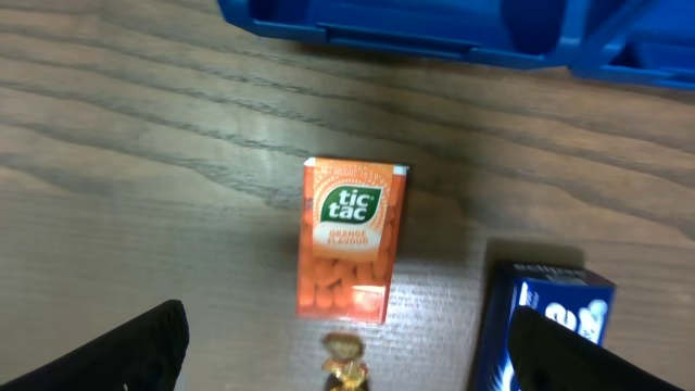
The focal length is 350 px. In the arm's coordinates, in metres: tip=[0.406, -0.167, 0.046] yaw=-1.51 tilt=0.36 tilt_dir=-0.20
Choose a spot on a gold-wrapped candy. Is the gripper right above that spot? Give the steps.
Gold-wrapped candy: at (345, 367)
Where the gripper would land: (337, 274)
Error right in the picture ≈ 0.004 m
Error up in the picture ≈ -0.043 m
Picture right, in the arm's axes = (cos(yaw), sin(yaw)) = (cos(-1.51), sin(-1.51)) = (0.061, -0.998)
Picture up, in the arm's axes = (-sin(yaw), cos(yaw)) = (0.998, 0.061)
Move = error right * picture right + error up * picture up = 0.004 * (0.061, -0.998) + (-0.043) * (0.998, 0.061) = (-0.043, -0.007) m
New position = tip + move = (0.406, -0.167) + (-0.043, -0.007) = (0.363, -0.174) m
Length of the move = sqrt((-0.043)^2 + (-0.007)^2) = 0.044 m
Lined up (within 0.02 m)? 0.044 >= 0.02, so no
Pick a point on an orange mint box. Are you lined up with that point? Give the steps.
Orange mint box: at (354, 239)
Where the gripper would land: (337, 274)
Error right in the picture ≈ 0.007 m
Error up in the picture ≈ 0.015 m
Picture right, in the arm's axes = (cos(yaw), sin(yaw)) = (cos(-1.51), sin(-1.51)) = (0.061, -0.998)
Picture up, in the arm's axes = (-sin(yaw), cos(yaw)) = (0.998, 0.061)
Move = error right * picture right + error up * picture up = 0.007 * (0.061, -0.998) + 0.015 * (0.998, 0.061) = (0.015, -0.006) m
New position = tip + move = (0.406, -0.167) + (0.015, -0.006) = (0.421, -0.173) m
Length of the move = sqrt(0.015^2 + (-0.006)^2) = 0.016 m
Lined up (within 0.02 m)? 0.016 < 0.02, so yes
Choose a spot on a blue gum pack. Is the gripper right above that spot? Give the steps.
Blue gum pack: at (567, 297)
Where the gripper would land: (337, 274)
Error right in the picture ≈ 0.084 m
Error up in the picture ≈ -0.004 m
Picture right, in the arm's axes = (cos(yaw), sin(yaw)) = (cos(-1.51), sin(-1.51)) = (0.061, -0.998)
Picture up, in the arm's axes = (-sin(yaw), cos(yaw)) = (0.998, 0.061)
Move = error right * picture right + error up * picture up = 0.084 * (0.061, -0.998) + (-0.004) * (0.998, 0.061) = (0.001, -0.084) m
New position = tip + move = (0.406, -0.167) + (0.001, -0.084) = (0.407, -0.251) m
Length of the move = sqrt(0.001^2 + (-0.084)^2) = 0.084 m
Lined up (within 0.02 m)? 0.084 >= 0.02, so no
